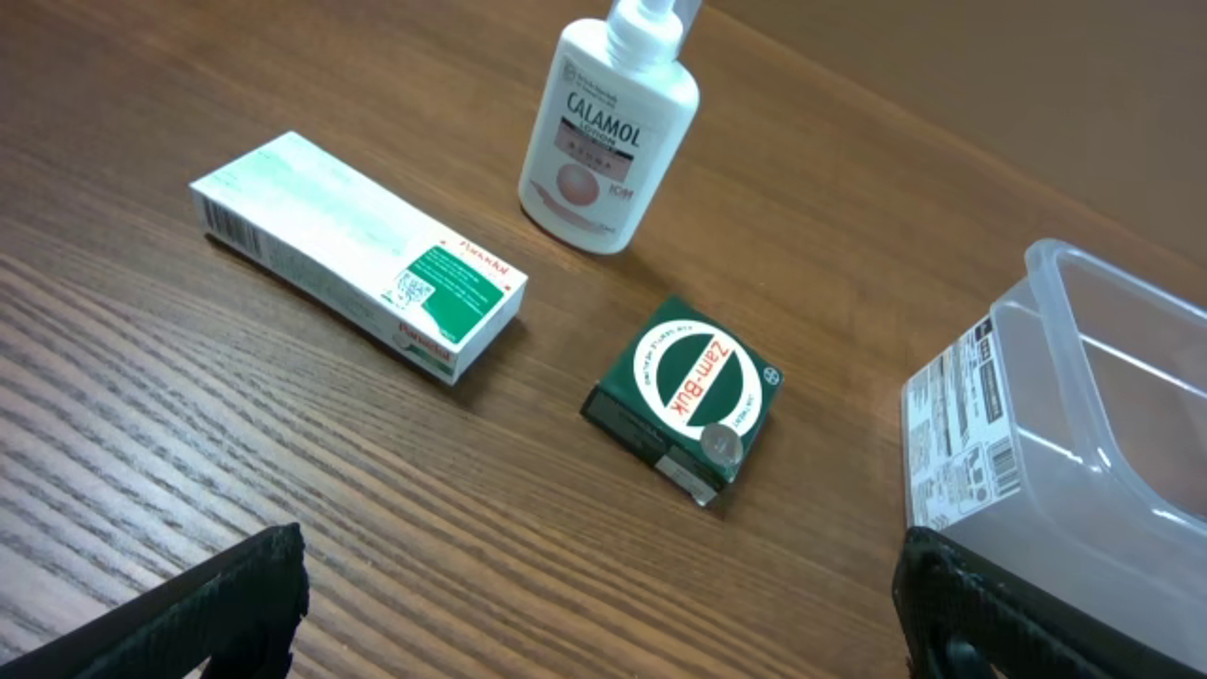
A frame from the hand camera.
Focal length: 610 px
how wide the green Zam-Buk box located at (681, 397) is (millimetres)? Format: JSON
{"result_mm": 61}

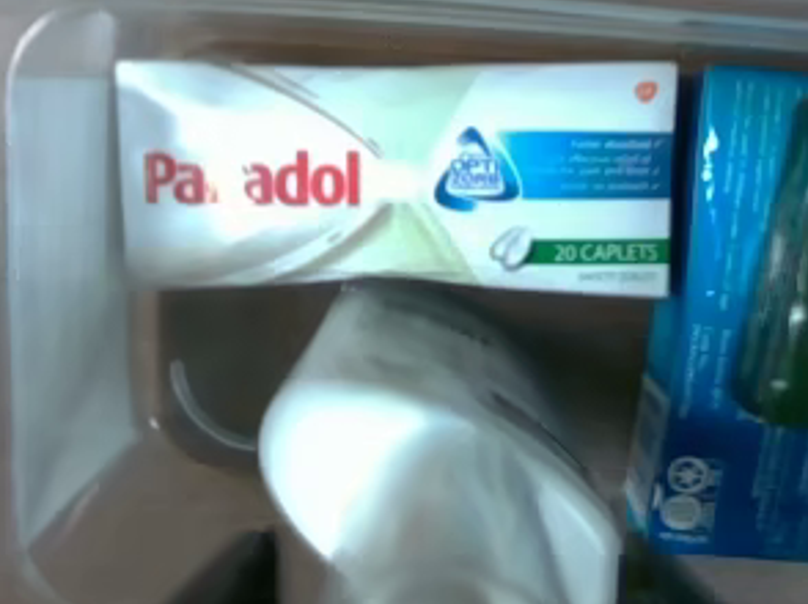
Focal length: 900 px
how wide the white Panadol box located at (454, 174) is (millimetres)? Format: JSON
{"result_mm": 43}

